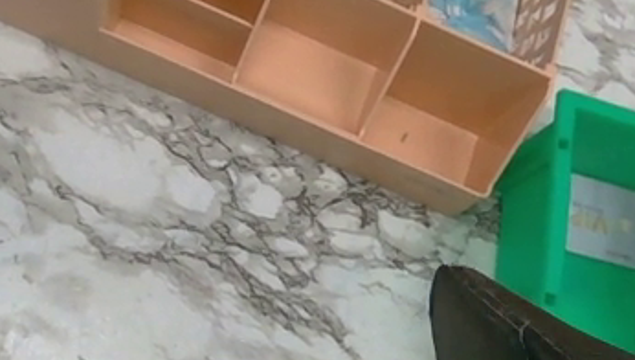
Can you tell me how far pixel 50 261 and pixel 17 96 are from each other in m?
0.10

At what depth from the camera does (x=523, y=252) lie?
1.501 ft

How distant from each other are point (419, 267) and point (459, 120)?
0.10 m

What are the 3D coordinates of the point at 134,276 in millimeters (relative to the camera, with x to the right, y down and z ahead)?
(-104, 54, 442)

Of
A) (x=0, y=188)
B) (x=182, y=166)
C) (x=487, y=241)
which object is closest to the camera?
(x=0, y=188)

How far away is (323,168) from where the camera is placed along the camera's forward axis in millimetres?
496

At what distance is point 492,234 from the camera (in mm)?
514

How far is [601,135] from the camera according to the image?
0.49m

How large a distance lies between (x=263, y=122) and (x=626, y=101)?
268mm

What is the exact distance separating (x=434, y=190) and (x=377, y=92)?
0.225ft

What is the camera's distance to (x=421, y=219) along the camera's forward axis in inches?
19.82

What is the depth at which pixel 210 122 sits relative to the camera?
0.48m

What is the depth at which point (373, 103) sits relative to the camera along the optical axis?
46.0cm

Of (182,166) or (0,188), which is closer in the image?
(0,188)

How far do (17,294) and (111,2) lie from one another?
0.549 feet

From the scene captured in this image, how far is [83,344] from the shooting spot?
422mm

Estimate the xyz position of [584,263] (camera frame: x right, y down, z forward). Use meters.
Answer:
(0.168, 0.053, 0.522)

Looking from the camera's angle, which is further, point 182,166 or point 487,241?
point 487,241

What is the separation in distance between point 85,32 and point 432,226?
240 millimetres

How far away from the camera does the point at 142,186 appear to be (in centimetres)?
46.0

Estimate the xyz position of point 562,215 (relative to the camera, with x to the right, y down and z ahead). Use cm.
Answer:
(12.9, 1.9, 43.8)

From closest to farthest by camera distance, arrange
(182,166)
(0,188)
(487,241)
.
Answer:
(0,188)
(182,166)
(487,241)
